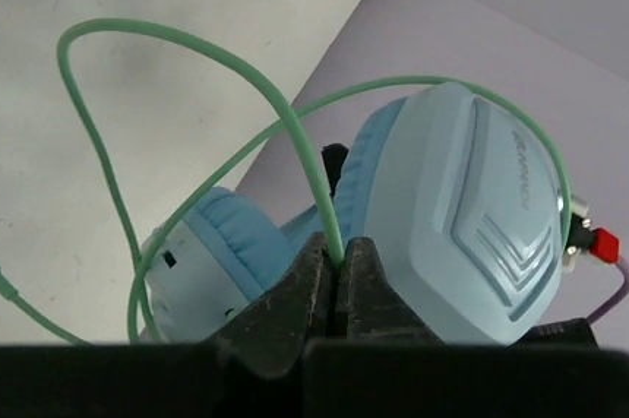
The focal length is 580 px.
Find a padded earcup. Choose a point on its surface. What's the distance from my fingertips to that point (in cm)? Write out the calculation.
Where the fingertips would meet: pixel (344, 245), depth ~ 14.9 cm
Padded earcup: pixel (237, 233), depth ~ 19.4 cm
Forward = object depth - fingertip depth = 19.4 - 14.9 = 4.5 cm
Right of the fingertips ~ -3.8 cm
Down from the fingertips ~ 0.1 cm
Distance = sqrt(forward**2 + right**2 + down**2) = sqrt(4.5**2 + (-3.8)**2 + 0.1**2) = 5.9 cm
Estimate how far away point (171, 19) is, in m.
0.413
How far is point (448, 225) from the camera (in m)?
0.181
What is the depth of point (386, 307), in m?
0.093
